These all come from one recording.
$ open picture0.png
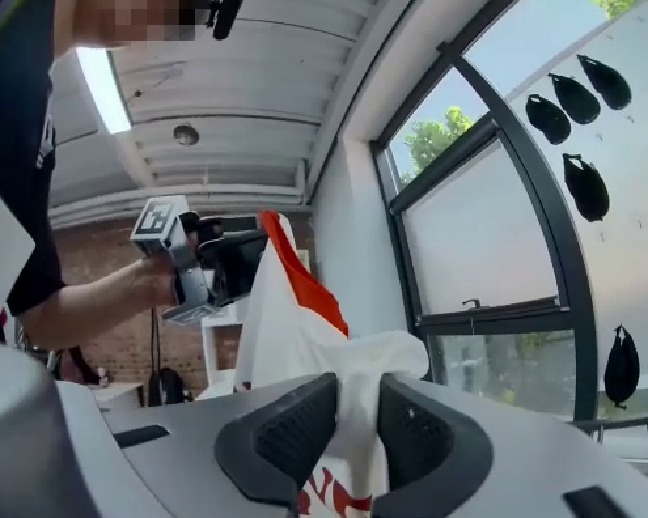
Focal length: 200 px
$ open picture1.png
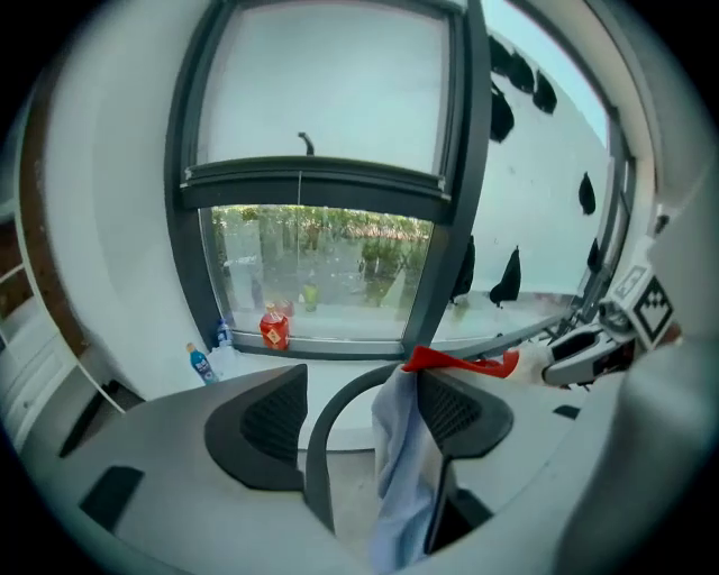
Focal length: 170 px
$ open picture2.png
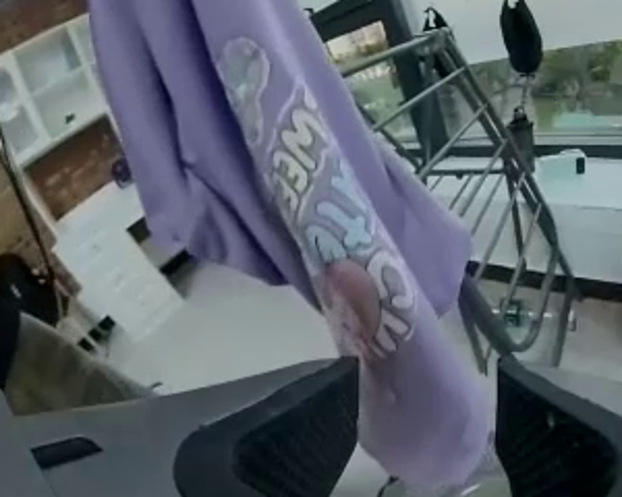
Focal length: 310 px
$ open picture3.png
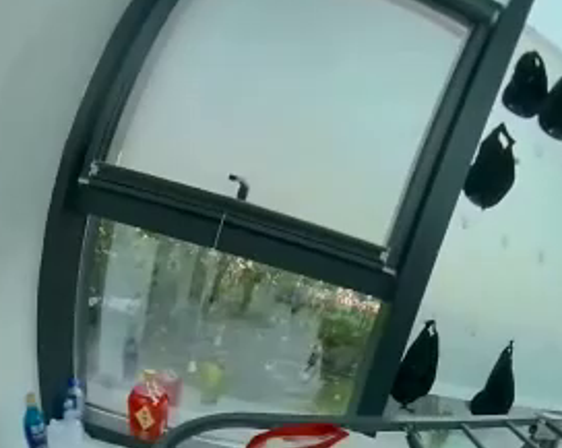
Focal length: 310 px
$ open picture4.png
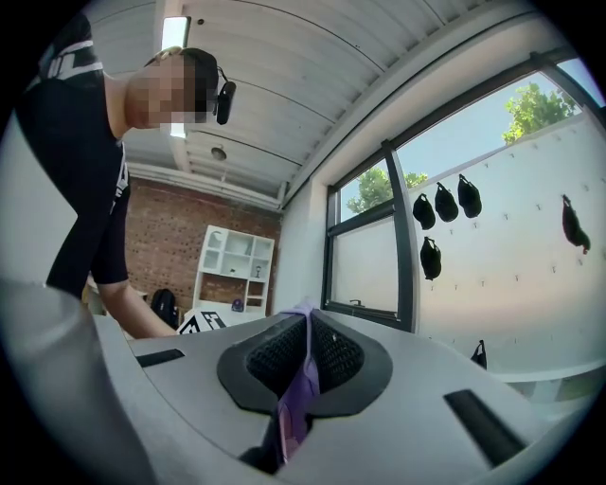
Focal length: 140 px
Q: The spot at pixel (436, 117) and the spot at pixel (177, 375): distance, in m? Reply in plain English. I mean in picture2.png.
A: The real-world distance between the spot at pixel (436, 117) and the spot at pixel (177, 375) is approximately 1.75 meters.
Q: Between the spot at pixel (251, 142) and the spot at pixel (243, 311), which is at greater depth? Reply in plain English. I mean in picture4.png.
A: Of the spot at pixel (251, 142) and the spot at pixel (243, 311), the one farther from the camera is the spot at pixel (243, 311).
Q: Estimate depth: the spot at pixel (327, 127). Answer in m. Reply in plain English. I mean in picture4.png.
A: In camera coordinates, the spot at pixel (327, 127) has a depth of 1.35 meters.
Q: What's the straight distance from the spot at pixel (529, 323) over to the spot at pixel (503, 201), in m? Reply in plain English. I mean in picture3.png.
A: The distance separating the spot at pixel (529, 323) and the spot at pixel (503, 201) is roughly 0.42 meters.
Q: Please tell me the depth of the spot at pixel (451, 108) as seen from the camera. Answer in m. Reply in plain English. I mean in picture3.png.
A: Along the camera's viewing axis, the spot at pixel (451, 108) is 0.75 meters out.
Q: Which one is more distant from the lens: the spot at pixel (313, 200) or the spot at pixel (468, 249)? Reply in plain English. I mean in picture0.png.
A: Of the spot at pixel (313, 200) and the spot at pixel (468, 249), the more remote from the camera is the spot at pixel (313, 200).
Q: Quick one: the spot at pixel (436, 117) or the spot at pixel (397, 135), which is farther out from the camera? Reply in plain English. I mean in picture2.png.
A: Between the spot at pixel (397, 135) and the spot at pixel (436, 117), the more distant from the lens is the spot at pixel (397, 135).
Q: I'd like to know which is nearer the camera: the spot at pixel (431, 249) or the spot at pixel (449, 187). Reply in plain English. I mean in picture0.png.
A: From the camera's viewpoint, the closer of the spot at pixel (431, 249) and the spot at pixel (449, 187) is the spot at pixel (449, 187).
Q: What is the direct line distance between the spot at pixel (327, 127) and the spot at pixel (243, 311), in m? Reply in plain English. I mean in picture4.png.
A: The straight-line distance between the spot at pixel (327, 127) and the spot at pixel (243, 311) is 2.59 meters.
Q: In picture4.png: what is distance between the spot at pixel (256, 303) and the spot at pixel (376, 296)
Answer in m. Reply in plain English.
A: The 3D distance between the spot at pixel (256, 303) and the spot at pixel (376, 296) comes to 1.79 meters.
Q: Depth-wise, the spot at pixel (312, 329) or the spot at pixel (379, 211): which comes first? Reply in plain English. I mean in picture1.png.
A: The spot at pixel (312, 329) and the spot at pixel (379, 211) differ in depth, and the closer of them is the spot at pixel (379, 211).
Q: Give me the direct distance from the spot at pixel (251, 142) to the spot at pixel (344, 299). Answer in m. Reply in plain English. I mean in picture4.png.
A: The distance of the spot at pixel (251, 142) from the spot at pixel (344, 299) is about 2.15 meters.
